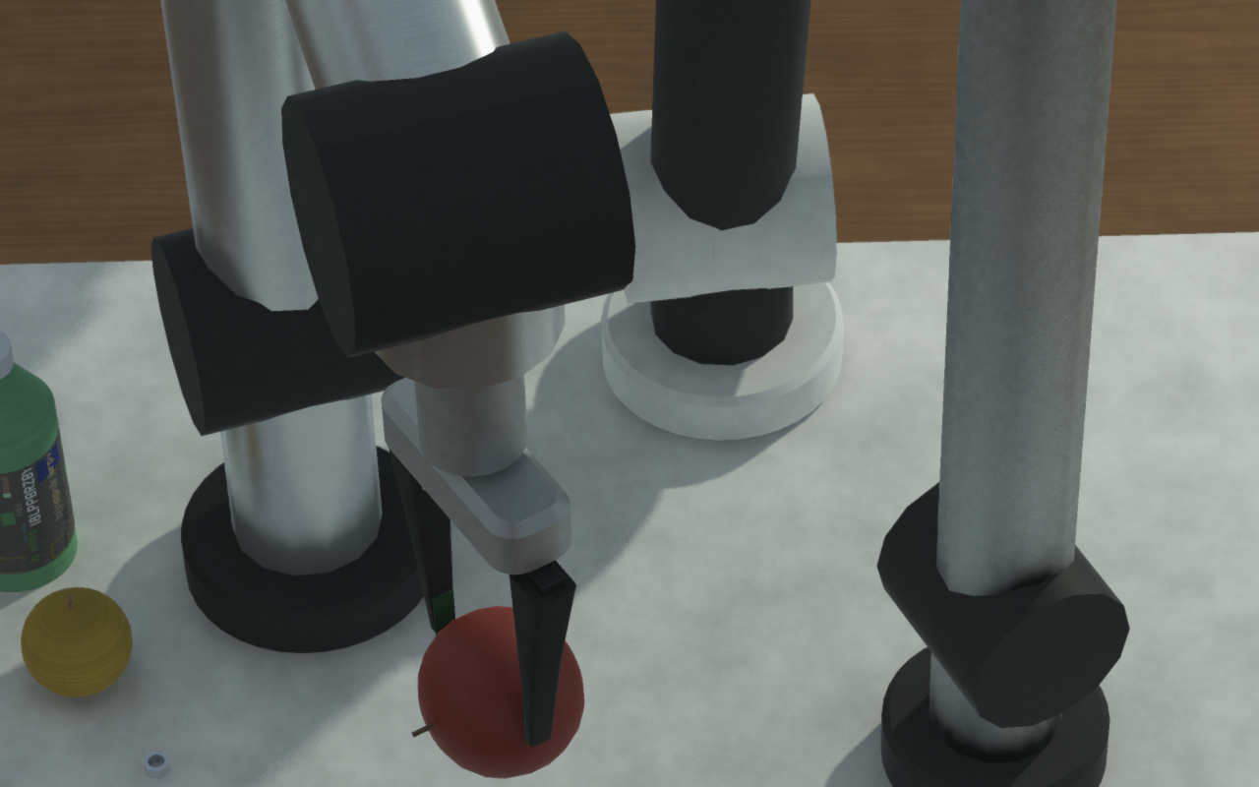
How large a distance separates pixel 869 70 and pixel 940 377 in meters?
1.17

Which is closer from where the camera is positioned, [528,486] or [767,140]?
[528,486]

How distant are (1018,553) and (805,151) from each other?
33.7 centimetres

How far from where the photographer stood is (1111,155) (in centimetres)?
362.4

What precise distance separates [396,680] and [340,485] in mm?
114

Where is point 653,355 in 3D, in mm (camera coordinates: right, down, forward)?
(14, -22, 2529)

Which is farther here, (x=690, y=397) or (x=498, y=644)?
(x=690, y=397)

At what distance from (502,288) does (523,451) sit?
143 millimetres

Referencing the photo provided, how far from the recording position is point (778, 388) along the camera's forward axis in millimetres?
2509

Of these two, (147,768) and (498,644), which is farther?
(147,768)

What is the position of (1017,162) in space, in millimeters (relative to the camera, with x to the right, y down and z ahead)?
(177, -105, 2012)

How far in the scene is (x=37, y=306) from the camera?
2.62 metres

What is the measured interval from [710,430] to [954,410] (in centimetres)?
38.5

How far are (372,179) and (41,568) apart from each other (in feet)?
2.58

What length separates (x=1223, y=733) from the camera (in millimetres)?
2368

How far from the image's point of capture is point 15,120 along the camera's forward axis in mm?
3685

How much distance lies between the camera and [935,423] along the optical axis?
2535 millimetres

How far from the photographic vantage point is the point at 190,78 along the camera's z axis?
219.0cm

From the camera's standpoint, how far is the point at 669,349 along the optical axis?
8.307 ft

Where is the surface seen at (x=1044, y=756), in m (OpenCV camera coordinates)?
(0.217, 0.190, 2.314)

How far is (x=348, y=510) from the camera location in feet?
7.85
